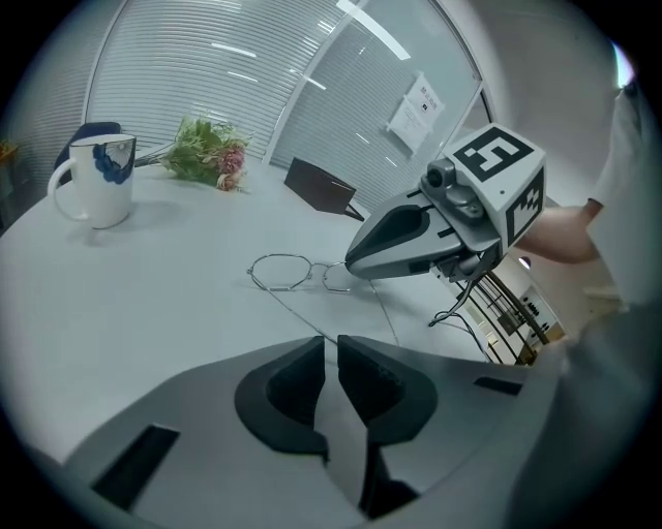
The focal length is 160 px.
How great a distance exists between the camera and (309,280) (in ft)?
0.615

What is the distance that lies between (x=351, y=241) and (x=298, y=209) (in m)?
0.150

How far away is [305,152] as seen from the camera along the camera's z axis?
2.362 ft

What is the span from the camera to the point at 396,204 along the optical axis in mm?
159

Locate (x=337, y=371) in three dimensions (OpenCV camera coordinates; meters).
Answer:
(0.007, 0.101, 0.126)

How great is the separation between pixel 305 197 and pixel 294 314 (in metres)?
0.387

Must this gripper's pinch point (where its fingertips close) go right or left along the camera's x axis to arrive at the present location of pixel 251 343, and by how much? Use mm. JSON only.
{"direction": "left", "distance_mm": 66}

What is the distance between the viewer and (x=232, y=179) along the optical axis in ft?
0.852

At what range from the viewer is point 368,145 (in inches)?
31.32

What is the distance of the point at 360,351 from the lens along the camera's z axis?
0.263ft

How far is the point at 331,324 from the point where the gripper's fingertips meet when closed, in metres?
0.043

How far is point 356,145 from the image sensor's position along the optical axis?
775 mm

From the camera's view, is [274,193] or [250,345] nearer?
[250,345]

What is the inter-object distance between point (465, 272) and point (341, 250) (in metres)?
0.209

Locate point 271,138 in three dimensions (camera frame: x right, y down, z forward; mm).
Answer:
(-278, -585, 600)

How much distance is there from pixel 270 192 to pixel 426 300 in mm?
459

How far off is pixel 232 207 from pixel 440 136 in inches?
59.21

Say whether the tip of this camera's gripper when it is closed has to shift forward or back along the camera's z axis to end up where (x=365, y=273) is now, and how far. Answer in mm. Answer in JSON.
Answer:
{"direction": "forward", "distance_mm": 38}

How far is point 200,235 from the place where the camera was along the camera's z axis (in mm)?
150

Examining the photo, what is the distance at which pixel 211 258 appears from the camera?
13.7cm

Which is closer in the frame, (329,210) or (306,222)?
(306,222)

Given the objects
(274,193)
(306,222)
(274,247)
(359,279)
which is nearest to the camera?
(274,247)

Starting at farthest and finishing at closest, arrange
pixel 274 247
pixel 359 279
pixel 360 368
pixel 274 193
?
pixel 274 193, pixel 359 279, pixel 274 247, pixel 360 368

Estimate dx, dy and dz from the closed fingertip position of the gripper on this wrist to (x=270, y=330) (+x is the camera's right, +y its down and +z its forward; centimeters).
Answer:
(-5.7, 0.2, 0.7)

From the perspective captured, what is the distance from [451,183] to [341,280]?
0.173 m

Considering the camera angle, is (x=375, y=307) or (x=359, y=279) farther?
(x=359, y=279)

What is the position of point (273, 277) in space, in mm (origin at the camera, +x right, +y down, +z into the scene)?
(-61, 17, 162)
